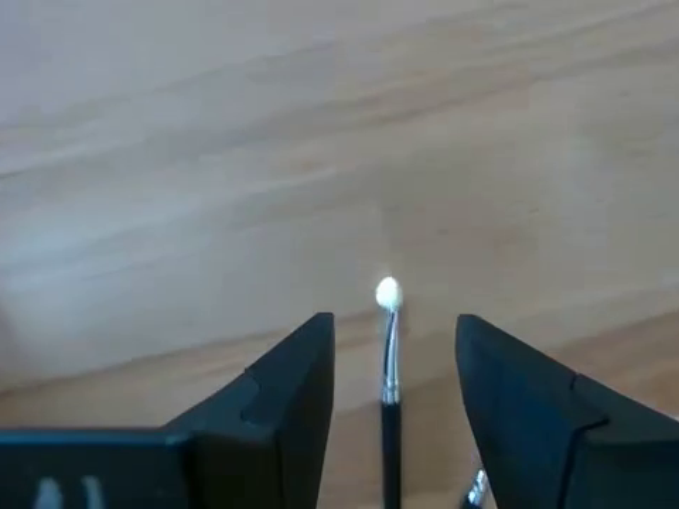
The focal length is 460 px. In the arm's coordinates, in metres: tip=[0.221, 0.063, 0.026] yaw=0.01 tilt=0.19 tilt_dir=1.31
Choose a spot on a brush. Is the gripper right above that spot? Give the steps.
Brush: at (388, 371)
Spot straight below the gripper: (390, 307)
Gap right in the image: about 0.000 m
Gap up in the image: about -0.021 m
Image right, in the arm's axes = (cos(yaw), sin(yaw)) = (cos(0.01), sin(0.01)) = (1.000, 0.010)
Image up, in the arm's axes = (-sin(yaw), cos(yaw)) = (-0.010, 1.000)
Move = gap right * image right + gap up * image up = 0.000 * (1.000, 0.010) + (-0.021) * (-0.010, 1.000) = (0.000, -0.021) m
New position = tip + move = (0.221, 0.063) + (0.000, -0.021) = (0.221, 0.042) m
Length of the move = sqrt(0.000^2 + (-0.021)^2) = 0.021 m
Lined up (within 0.02 m)? 0.021 >= 0.02, so no
